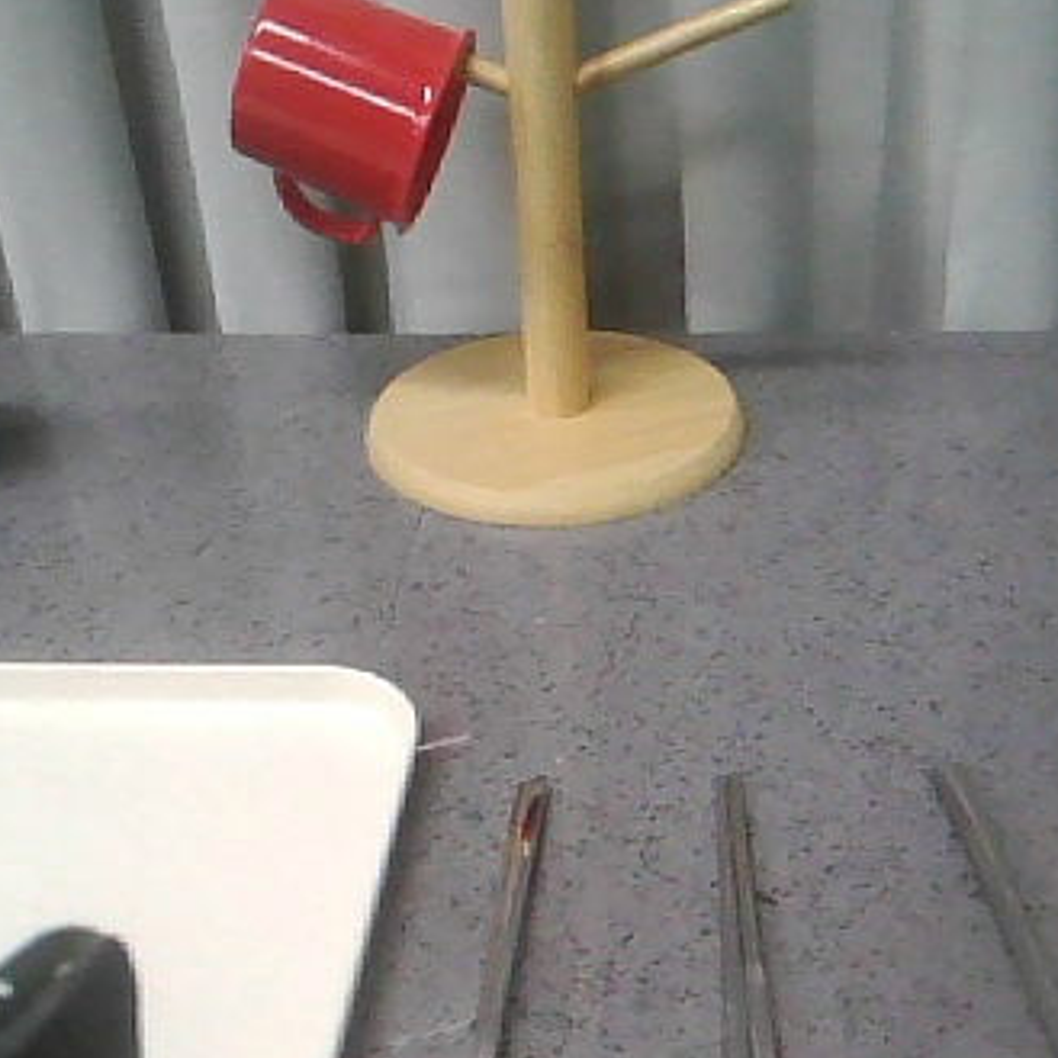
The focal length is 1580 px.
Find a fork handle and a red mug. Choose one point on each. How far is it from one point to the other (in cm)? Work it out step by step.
Fork handle: at (529, 808), depth ~ 44.6 cm
Red mug: at (352, 85), depth ~ 54.7 cm
Difference across the image ~ 24.5 cm
Depth difference = 54.7 - 44.6 = 10.1 cm
Distance = sqrt(difference across the image**2 + depth difference**2) = sqrt(24.5**2 + 10.1**2) = 26.5 cm
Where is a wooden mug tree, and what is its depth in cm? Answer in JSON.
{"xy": [557, 422], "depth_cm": 61.9}
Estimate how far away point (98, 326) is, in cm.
73.4
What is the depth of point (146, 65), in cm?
70.6
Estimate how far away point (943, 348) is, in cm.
69.2
